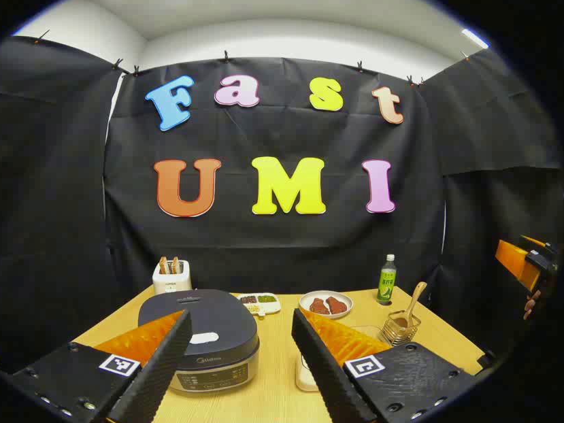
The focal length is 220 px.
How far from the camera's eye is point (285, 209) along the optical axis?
916 mm

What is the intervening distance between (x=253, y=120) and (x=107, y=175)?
751 millimetres

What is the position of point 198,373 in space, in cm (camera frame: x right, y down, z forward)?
(-11.7, 28.5, 22.7)

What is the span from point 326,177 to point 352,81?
2.150ft

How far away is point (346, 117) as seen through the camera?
0.934 metres

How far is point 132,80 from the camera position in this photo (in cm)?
78.6

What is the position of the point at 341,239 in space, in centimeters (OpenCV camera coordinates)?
(26.7, 13.8, 92.9)

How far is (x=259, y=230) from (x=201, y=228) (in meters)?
0.243

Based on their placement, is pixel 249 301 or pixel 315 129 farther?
pixel 315 129

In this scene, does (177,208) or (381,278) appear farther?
(177,208)

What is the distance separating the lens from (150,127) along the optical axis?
2.724ft

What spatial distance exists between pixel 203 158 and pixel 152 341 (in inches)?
35.69

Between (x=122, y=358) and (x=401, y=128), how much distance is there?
4.161 ft

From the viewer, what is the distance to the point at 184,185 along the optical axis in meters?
0.852

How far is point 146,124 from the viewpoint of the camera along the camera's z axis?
824 millimetres

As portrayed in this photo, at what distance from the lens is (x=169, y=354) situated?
0.075m

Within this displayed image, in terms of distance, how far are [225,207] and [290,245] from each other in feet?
1.082

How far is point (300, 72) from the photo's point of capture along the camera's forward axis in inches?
35.43

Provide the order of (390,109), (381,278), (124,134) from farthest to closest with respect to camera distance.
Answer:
(390,109), (124,134), (381,278)

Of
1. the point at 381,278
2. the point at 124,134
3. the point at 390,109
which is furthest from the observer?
the point at 390,109

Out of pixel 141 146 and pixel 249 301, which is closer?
pixel 249 301

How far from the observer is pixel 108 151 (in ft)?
2.489

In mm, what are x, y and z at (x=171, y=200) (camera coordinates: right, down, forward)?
(-465, -55, 837)
